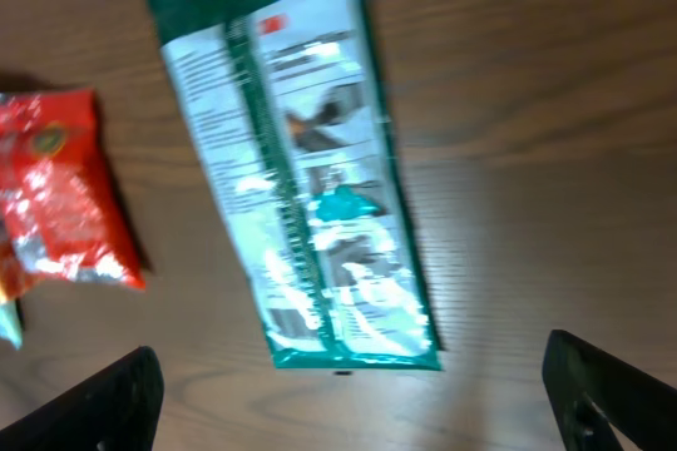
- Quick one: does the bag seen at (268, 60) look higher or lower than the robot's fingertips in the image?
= higher
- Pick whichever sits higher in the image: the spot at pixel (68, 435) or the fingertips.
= the fingertips
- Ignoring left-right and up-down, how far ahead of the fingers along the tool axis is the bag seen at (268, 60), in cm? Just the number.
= 17.9
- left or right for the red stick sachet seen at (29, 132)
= left
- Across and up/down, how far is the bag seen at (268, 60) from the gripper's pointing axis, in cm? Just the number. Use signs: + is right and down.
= -4.3, -6.0
